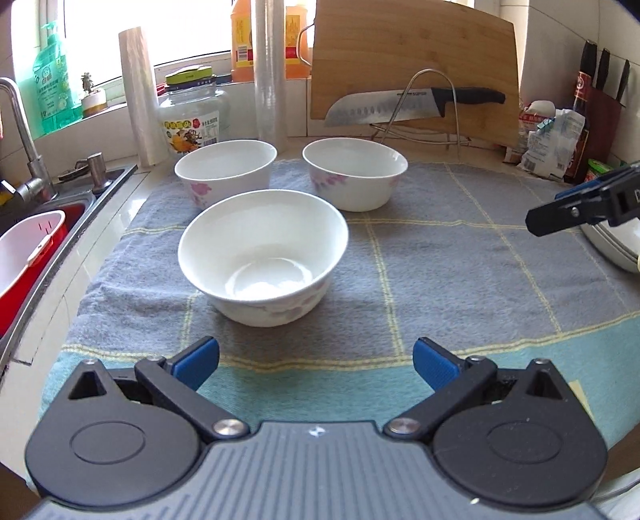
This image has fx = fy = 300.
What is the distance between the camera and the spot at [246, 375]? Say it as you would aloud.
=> one hundred sixty-six millimetres
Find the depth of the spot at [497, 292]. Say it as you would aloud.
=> two hundred twenty millimetres
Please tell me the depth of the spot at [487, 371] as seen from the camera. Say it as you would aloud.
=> seventy-nine millimetres
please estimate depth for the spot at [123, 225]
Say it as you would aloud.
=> two hundred ninety-three millimetres
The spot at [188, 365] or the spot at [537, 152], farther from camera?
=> the spot at [537, 152]
